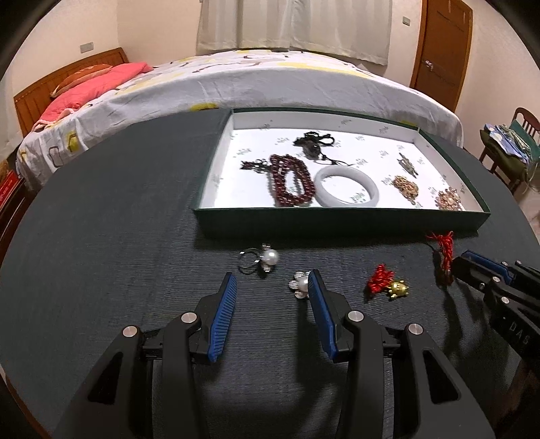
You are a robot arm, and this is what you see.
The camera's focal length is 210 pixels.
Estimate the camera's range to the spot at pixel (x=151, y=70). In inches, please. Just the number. 40.2
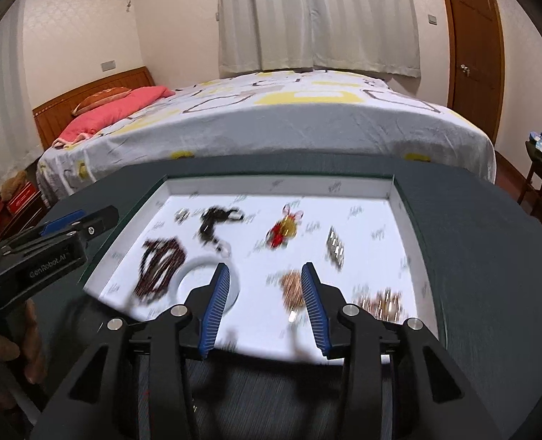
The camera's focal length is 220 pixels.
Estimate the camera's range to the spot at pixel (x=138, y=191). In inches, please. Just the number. 15.1
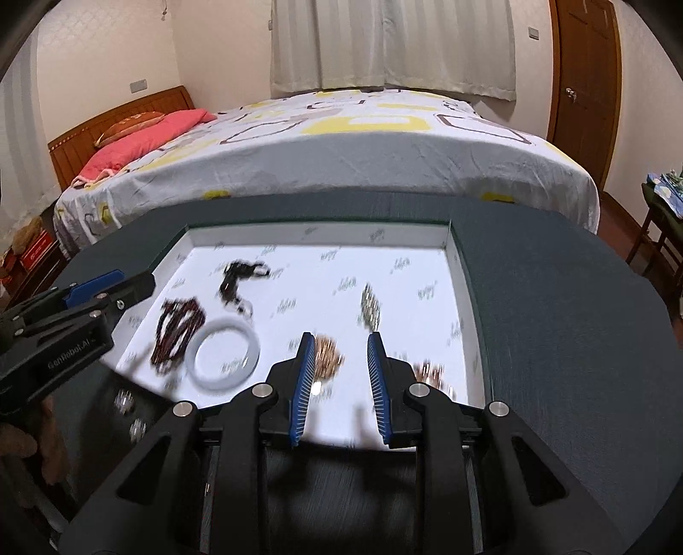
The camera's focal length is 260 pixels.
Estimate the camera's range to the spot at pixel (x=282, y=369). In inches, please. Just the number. 3.7
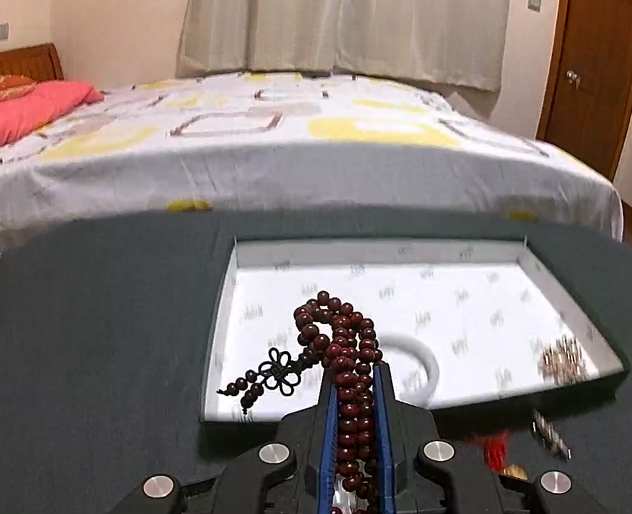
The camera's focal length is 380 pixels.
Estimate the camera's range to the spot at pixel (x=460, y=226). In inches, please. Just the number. 21.3
